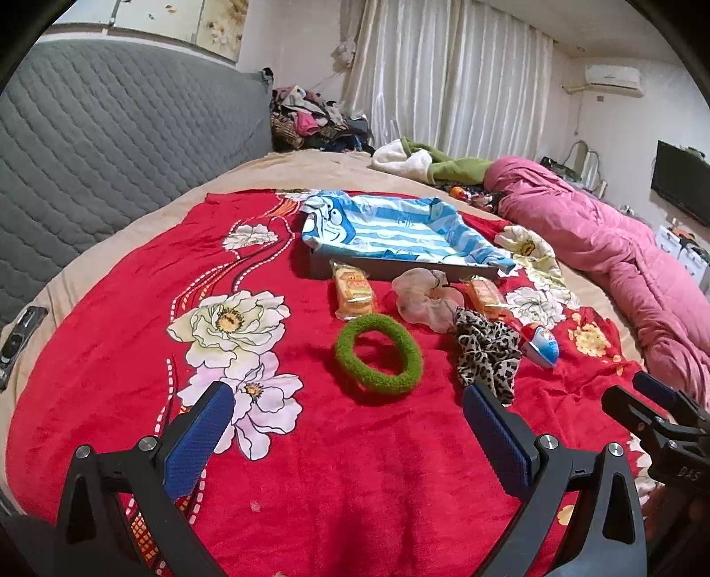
### Which of these is closer to the viewer: the red flowered blanket at (355,465) or the blue striped cartoon cloth at (391,231)?
a) the blue striped cartoon cloth
b) the red flowered blanket
b

### Distance from camera: which is greater, the green-and-white garment at (426,162) or the leopard-print scrunchie at (486,353)?
a) the green-and-white garment
b) the leopard-print scrunchie
a

### What depth would a depth sensor at the camera report for the blue-and-white chocolate egg at (539,343)?
a) 22.5 cm
b) 39.2 cm
a

### From the camera, how far is the spot at pixel (384,453)?
a) 10.5 cm
b) 17.4 cm
c) 6.4 cm
d) 3.9 cm
b

### Which lies at a shorter distance from the camera: the sheer beige scrunchie at (424,298) or the spot at pixel (390,462)?
a) the spot at pixel (390,462)
b) the sheer beige scrunchie at (424,298)
a

### Quick one: depth of the spot at pixel (522,402)?
a) 13.7 cm
b) 20.5 cm
b

### What's the distance to the spot at pixel (330,430) from the camera position?
a) 18.8 cm
b) 6.7 cm
c) 11.2 cm
a

### Tell me the distance from the camera to the spot at pixel (339,523).
a) 27.3 cm
b) 56.4 cm
c) 13.2 cm
d) 116.5 cm
c

